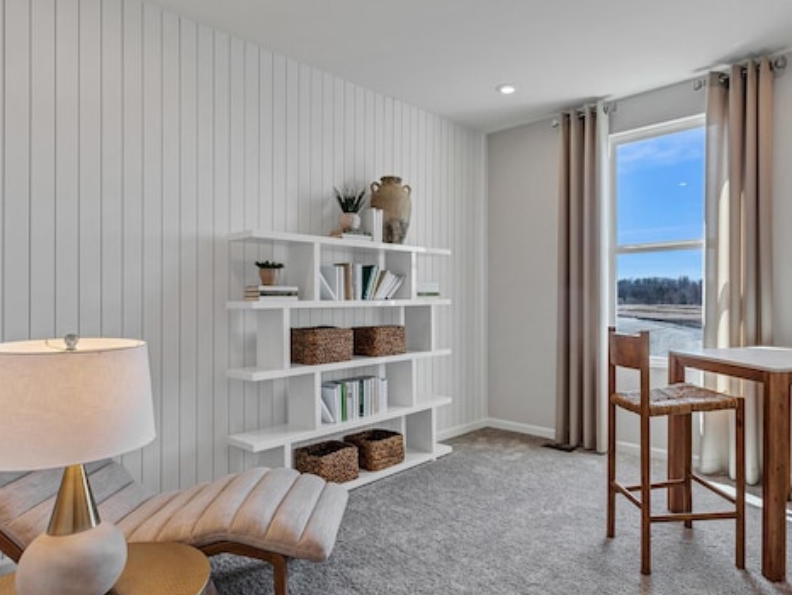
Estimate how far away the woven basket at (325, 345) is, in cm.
298.6
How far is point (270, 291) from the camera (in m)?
2.770
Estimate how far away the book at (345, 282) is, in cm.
316.8
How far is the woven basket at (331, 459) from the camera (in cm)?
301.2
